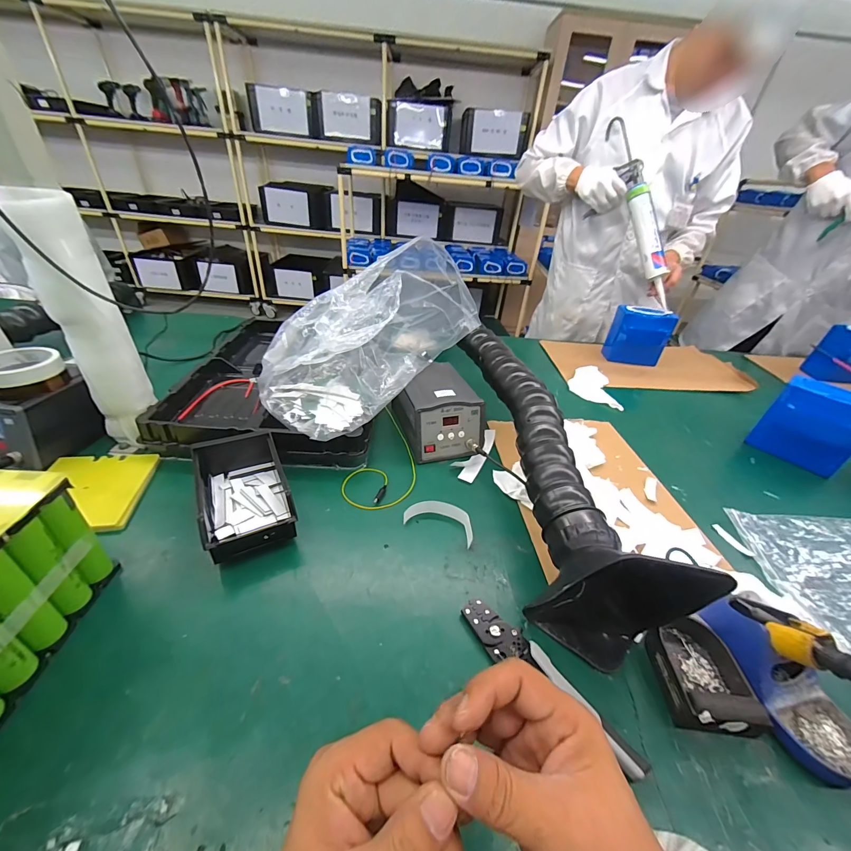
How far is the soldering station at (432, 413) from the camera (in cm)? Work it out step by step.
Edges: (428, 365), (470, 456)
Real span ≈ 18.9 cm
Span in pixels = √((470 − 428)² + (456 − 365)²) = 100 px
Focal length ≈ 360 px
Depth = focal length × real span / span in pixels = 360 × 18.9 / 100 = 68.0 cm
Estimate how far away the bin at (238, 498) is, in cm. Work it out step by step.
Edges: (223, 438), (252, 553)
Real span ≈ 16.5 cm
Span in pixels = √((252 − 223)² + (553 − 438)²) = 119 px
Depth = focal length × real span / span in pixels = 360 × 16.5 / 119 = 49.9 cm
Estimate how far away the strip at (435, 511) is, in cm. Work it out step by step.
Edges: (404, 511), (473, 537)
Real span ≈ 10.6 cm
Span in pixels = √((473 − 404)² + (537 − 511)²) = 74 px
Depth = focal length × real span / span in pixels = 360 × 10.6 / 74 = 51.6 cm
